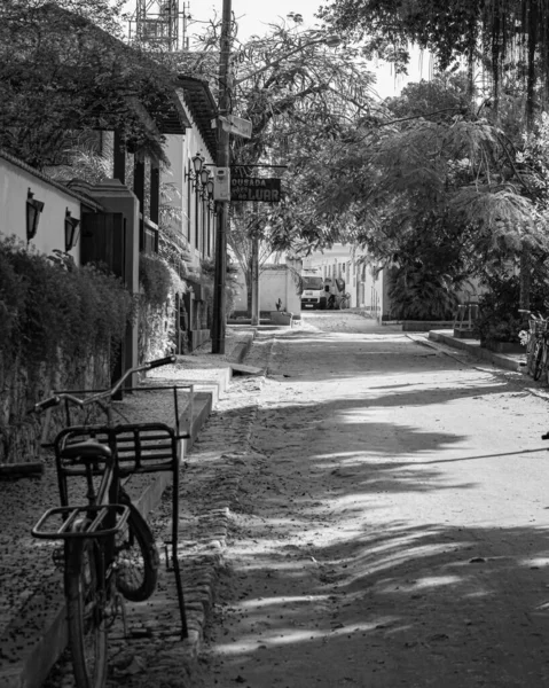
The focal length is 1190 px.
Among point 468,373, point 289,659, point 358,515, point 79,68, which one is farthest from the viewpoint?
point 468,373

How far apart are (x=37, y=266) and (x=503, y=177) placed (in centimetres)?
1864

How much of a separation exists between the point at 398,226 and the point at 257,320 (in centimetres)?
1642

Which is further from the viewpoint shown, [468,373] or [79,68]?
[468,373]

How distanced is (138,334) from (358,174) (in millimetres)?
11435

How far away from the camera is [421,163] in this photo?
24.3m

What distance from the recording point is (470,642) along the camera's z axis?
5.34m

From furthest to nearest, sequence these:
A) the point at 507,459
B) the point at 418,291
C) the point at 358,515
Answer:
1. the point at 418,291
2. the point at 507,459
3. the point at 358,515

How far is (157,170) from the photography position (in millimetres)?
19625

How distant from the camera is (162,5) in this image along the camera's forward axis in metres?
31.3

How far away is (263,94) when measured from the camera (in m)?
32.3

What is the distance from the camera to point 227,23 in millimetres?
23375

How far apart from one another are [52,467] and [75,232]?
3975 mm

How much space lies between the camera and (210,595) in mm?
6121

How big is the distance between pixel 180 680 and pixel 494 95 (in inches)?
207

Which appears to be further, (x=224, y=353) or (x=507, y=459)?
(x=224, y=353)

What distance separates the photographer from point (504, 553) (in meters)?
7.04

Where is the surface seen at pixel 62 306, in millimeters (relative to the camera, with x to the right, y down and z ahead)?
(-1627, -286, 9117)

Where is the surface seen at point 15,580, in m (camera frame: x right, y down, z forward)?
(-1.23, 1.12, 5.63)

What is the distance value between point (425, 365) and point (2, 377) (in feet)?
55.5

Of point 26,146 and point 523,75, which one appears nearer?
point 523,75

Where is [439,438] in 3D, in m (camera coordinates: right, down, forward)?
(1.72, 0.99, 12.40)

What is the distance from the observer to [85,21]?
1432 cm
